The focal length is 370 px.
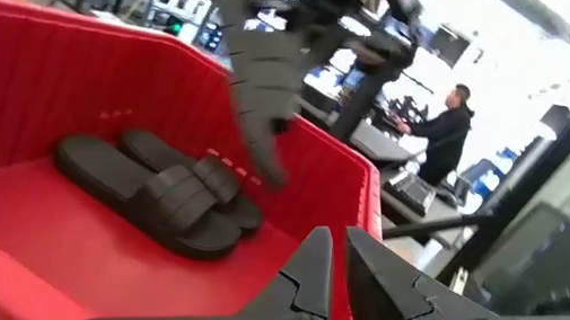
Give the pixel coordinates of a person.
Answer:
[443,126]

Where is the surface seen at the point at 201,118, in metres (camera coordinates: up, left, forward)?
(0.070, 0.143, 0.642)

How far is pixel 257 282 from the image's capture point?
48.3 cm

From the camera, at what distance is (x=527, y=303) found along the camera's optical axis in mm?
1685

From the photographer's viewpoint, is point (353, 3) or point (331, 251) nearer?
point (331, 251)

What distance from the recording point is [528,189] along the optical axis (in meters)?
0.67

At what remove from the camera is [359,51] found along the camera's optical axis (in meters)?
0.42

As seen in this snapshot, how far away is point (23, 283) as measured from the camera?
0.392 ft

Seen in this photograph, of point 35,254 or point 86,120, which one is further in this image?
point 86,120

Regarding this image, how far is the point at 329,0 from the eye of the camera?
0.40 metres

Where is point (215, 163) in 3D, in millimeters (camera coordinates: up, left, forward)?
(-6, 105, 559)

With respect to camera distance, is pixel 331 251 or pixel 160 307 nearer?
pixel 331 251

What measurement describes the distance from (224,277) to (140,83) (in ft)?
1.09

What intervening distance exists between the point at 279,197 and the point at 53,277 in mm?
352

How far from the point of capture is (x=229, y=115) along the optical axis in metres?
0.63

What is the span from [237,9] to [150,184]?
220 mm

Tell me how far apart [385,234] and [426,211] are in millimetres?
369

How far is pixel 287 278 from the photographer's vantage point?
0.07 meters
